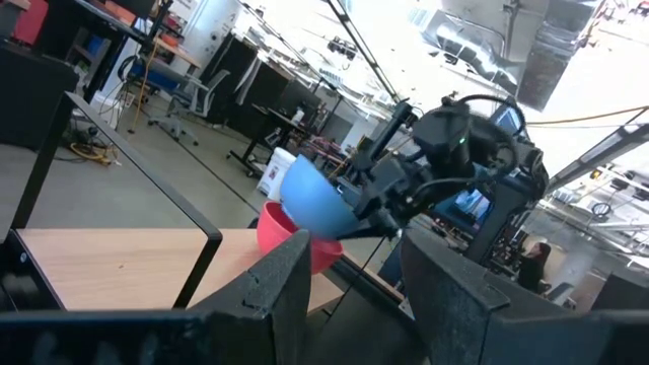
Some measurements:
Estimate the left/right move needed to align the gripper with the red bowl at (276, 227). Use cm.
Left 8.5 centimetres
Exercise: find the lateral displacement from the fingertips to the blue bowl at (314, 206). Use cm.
Left 2.8 centimetres
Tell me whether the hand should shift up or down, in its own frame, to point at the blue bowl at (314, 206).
Down
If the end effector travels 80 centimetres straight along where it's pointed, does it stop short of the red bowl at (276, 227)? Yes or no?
No
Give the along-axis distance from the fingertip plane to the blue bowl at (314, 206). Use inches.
12.1 inches
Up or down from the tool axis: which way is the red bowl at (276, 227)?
Down
